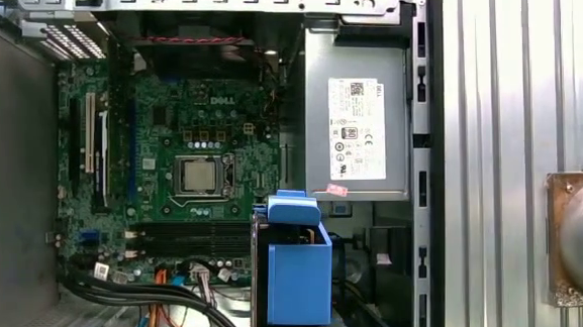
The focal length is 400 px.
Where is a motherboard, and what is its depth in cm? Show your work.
Location: (169, 160)
Endpoints: (59, 170), (279, 174)
Apparent span = sqrt((279 - 59)^2 + (174 - 170)^2) = 220 px
Actual span ≈ 24.0 cm
Distance from the camera = focal length * actual span / apparent span = 400 * 24.0 / 220 = 43.6 cm
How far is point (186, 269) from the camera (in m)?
0.421
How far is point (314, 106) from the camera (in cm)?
30.4
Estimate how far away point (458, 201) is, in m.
0.468
